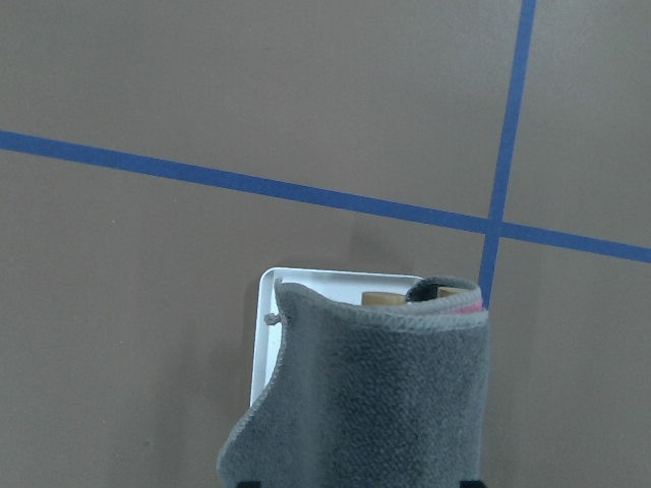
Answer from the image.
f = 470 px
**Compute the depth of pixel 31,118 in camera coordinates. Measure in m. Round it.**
Approx. 0.26 m

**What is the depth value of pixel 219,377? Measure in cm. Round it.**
Approx. 28 cm

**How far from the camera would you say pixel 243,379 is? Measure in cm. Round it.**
Approx. 28 cm

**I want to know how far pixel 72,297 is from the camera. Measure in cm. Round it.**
Approx. 26 cm

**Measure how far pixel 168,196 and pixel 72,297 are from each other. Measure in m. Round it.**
Approx. 0.08 m

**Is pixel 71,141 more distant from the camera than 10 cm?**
Yes

